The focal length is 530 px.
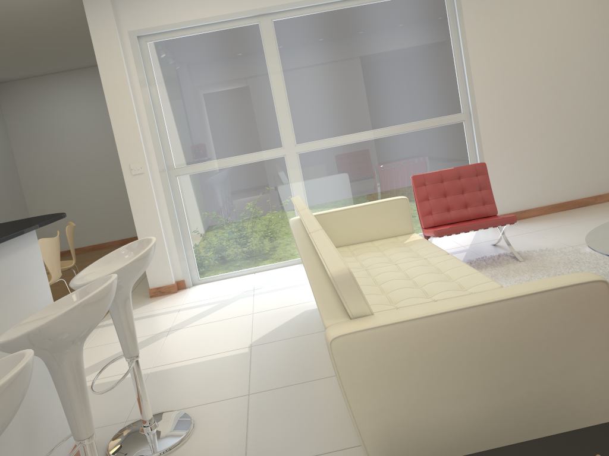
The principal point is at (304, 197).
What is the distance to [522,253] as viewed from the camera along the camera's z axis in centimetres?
460

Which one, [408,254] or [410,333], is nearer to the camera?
[410,333]

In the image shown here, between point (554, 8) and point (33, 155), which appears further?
point (33, 155)

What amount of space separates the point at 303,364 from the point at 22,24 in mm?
5224

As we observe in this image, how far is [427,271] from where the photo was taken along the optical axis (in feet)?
10.4

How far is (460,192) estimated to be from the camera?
15.9 ft

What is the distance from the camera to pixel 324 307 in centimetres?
198

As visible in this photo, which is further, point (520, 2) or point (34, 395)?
point (520, 2)

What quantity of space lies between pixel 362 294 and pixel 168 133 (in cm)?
413

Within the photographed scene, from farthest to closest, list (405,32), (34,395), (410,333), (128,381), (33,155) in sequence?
(33,155) > (405,32) > (128,381) > (34,395) > (410,333)

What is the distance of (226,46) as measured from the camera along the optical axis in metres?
5.43

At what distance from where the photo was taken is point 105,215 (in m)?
9.49

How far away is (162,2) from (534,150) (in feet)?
13.8

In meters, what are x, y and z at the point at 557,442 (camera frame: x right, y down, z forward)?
(0.71, 0.69, 1.48)

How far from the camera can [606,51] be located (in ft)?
18.7

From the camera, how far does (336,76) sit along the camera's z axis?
5.56 metres

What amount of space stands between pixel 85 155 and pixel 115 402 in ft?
23.0

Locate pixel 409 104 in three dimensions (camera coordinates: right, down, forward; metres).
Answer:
(1.13, -0.99, 5.65)

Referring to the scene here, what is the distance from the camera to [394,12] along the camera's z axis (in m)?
5.53

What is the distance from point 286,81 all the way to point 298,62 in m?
0.24

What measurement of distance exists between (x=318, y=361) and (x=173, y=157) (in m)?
3.05

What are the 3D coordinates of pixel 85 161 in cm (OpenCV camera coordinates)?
(-390, -63, 936)

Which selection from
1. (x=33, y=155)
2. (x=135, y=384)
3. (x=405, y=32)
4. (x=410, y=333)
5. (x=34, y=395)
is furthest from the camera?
(x=33, y=155)
